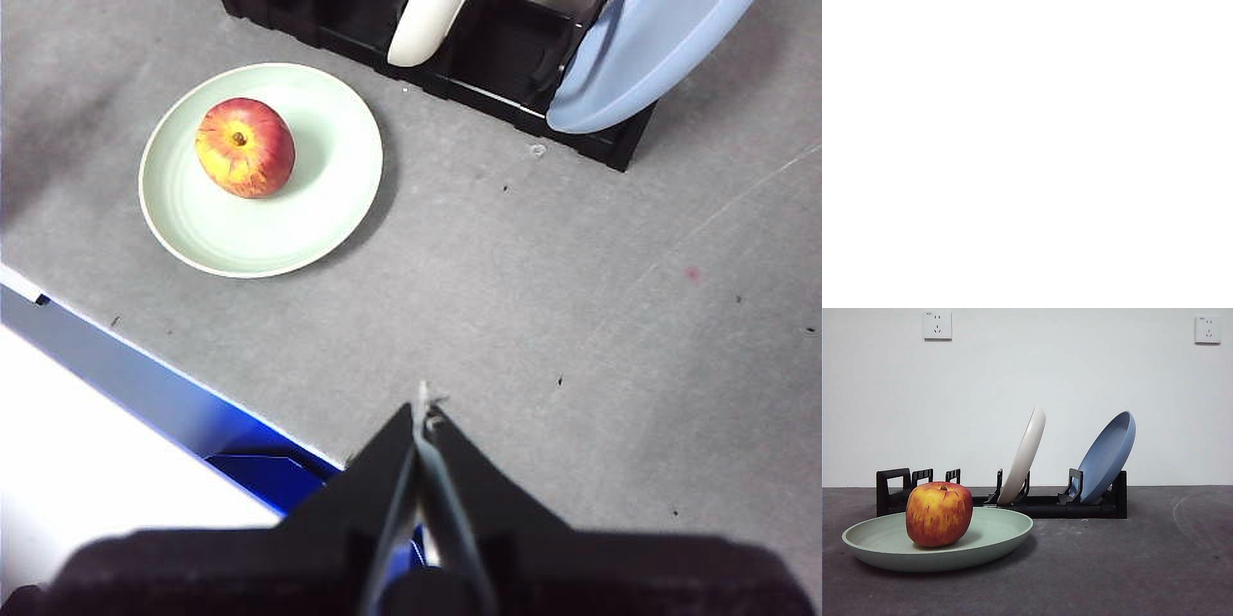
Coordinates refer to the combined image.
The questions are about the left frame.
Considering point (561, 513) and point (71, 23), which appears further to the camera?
point (71, 23)

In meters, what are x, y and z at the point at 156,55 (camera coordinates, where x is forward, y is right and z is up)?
(0.546, -0.248, 0.236)

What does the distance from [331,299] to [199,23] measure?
0.315 meters

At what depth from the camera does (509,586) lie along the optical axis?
2.41 inches

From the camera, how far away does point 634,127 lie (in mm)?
430

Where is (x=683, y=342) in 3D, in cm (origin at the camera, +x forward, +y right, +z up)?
(42.8, 19.2, -2.7)

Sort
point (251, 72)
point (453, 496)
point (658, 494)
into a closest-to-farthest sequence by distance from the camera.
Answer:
point (453, 496), point (658, 494), point (251, 72)

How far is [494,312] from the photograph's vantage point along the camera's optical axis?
1.459 feet

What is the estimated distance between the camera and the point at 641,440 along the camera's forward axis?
408 millimetres

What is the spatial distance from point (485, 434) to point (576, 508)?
3.07 inches

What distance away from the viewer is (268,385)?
0.436 m

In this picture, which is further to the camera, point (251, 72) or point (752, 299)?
point (251, 72)

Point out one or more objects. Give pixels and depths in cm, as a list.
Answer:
- plate (321, 180): 48.7 cm
- apple (244, 146): 43.1 cm

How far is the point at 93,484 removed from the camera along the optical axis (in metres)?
0.420

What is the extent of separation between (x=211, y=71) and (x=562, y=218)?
34.8 cm

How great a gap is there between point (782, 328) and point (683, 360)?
77 millimetres

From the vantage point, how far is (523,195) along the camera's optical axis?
0.476m

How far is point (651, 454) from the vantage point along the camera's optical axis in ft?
1.325
